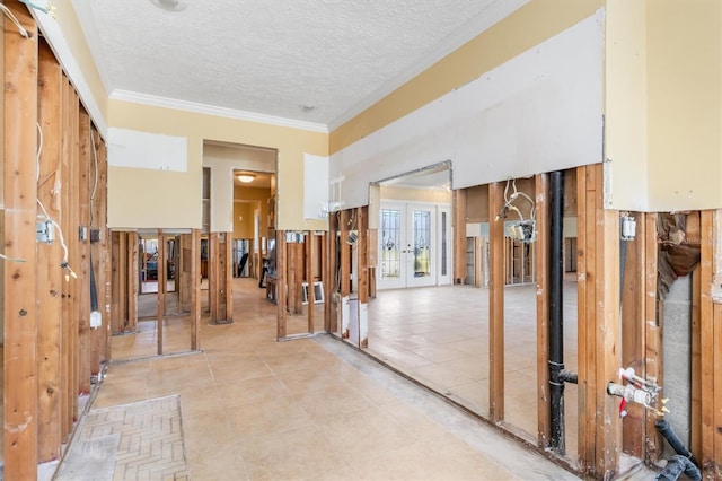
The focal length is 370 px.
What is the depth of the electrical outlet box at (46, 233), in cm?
188.6
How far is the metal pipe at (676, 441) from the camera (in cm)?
198.6
